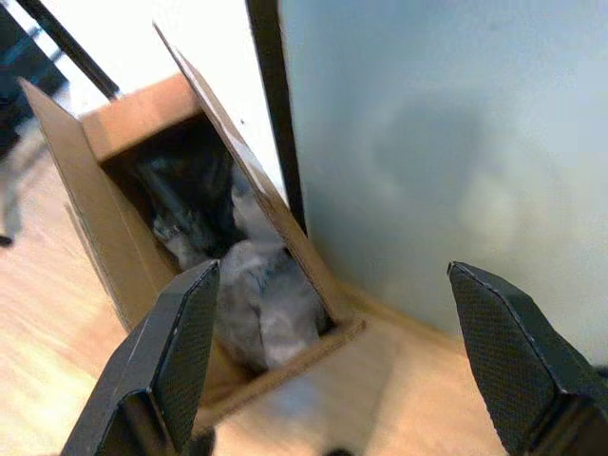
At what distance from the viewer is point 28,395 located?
27.59 inches

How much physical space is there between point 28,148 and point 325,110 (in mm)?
907

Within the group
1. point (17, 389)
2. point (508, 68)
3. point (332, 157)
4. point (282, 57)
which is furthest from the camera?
point (17, 389)

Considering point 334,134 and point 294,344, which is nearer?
point 334,134

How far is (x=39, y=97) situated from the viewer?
41.5cm

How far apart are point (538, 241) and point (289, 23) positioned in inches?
8.74

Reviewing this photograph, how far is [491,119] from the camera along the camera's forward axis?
0.653 ft

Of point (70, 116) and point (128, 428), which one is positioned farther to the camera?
point (70, 116)

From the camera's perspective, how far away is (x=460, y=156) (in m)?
0.235

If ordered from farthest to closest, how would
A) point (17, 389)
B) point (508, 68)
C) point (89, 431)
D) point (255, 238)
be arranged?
1. point (17, 389)
2. point (255, 238)
3. point (508, 68)
4. point (89, 431)

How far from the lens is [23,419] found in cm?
68.8

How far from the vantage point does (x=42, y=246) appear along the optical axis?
79.5 centimetres

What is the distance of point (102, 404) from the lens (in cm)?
6.4

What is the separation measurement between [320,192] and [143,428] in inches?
13.08

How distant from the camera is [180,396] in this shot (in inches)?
3.06

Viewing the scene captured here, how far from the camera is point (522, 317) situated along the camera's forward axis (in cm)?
7.9

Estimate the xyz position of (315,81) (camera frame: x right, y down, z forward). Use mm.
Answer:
(8, -92, 247)

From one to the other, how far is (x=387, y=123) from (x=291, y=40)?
3.09 inches

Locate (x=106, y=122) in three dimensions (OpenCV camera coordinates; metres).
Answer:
(-0.247, -0.127, 0.477)

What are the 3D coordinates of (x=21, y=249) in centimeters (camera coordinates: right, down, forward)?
(-59.2, 5.4, 79.7)

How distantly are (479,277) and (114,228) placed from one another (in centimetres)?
39.3

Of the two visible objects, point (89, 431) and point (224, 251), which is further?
point (224, 251)

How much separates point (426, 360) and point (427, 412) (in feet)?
0.273
